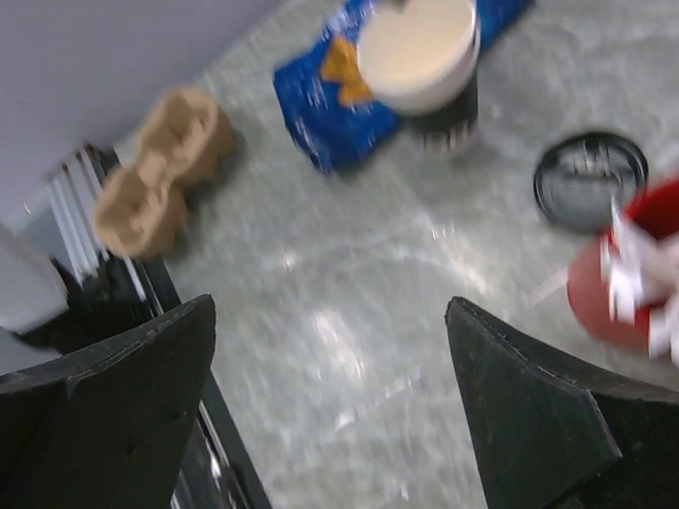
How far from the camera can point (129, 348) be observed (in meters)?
0.094

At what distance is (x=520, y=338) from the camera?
10.0 cm

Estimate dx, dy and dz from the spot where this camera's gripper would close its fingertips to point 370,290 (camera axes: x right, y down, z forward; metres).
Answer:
(0.031, 0.022, 0.301)

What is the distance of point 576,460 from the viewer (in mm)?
66

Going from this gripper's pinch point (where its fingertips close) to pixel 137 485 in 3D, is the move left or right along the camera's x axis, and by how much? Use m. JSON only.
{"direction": "left", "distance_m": 0.042}

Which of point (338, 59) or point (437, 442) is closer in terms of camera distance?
point (437, 442)

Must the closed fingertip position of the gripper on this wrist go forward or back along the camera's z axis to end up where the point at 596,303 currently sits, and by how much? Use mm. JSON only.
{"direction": "forward", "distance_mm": 157}

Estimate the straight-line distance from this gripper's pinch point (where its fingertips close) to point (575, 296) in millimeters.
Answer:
297

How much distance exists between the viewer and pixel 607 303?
0.284m

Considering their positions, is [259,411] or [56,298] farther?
[259,411]

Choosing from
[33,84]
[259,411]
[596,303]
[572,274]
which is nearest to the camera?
[596,303]

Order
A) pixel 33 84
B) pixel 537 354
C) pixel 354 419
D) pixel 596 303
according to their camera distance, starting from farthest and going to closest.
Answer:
pixel 33 84 > pixel 354 419 > pixel 596 303 > pixel 537 354

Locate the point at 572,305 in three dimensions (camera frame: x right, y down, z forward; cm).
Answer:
(20.6, 4.9, 37.9)

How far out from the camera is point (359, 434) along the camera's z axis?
422 mm

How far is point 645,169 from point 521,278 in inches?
5.50

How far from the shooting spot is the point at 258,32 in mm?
583

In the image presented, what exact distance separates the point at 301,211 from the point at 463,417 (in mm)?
283

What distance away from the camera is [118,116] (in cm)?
62.2

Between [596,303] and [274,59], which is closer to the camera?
[596,303]

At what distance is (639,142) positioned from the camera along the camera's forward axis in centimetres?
39.6

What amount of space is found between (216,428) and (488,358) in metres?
0.448

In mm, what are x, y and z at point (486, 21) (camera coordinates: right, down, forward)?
(151, -250, 449)

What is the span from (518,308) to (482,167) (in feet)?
0.495

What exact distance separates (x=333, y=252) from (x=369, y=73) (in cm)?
21.3

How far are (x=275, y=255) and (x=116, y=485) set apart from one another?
0.416m

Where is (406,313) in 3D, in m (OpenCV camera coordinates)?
(0.062, 0.063, 0.433)

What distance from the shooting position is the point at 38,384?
0.070 metres
